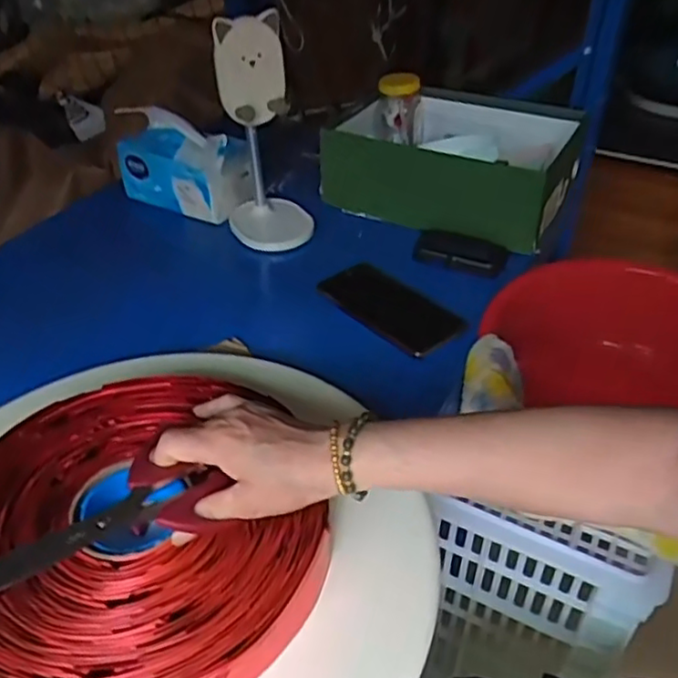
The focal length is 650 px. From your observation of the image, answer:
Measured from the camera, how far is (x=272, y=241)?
32.58 inches

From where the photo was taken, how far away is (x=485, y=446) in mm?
378

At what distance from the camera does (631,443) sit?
0.352 metres

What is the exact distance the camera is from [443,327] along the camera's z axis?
70.6 cm

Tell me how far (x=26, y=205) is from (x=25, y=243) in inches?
2.57

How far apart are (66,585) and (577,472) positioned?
313 millimetres

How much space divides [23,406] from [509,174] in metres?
0.589

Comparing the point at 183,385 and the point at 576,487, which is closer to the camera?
the point at 576,487

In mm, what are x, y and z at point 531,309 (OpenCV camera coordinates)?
(226, -35, 759)

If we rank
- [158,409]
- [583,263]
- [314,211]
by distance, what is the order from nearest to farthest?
[158,409], [583,263], [314,211]

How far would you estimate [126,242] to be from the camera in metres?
1.012

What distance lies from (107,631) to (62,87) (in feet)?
4.153

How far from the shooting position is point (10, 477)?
462 millimetres

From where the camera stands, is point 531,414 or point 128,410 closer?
point 531,414

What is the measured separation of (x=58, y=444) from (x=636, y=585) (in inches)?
20.09

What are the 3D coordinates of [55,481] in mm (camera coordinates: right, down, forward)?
(-202, 102, 462)

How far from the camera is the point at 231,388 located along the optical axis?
52.9cm

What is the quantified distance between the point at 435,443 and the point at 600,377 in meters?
0.475

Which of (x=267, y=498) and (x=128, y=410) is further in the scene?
(x=128, y=410)

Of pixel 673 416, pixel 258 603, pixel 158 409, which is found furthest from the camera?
pixel 158 409

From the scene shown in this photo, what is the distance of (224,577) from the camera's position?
0.397 m

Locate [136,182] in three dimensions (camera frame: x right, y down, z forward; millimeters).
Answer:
(-282, -217, 915)

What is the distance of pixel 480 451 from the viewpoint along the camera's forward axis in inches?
14.90
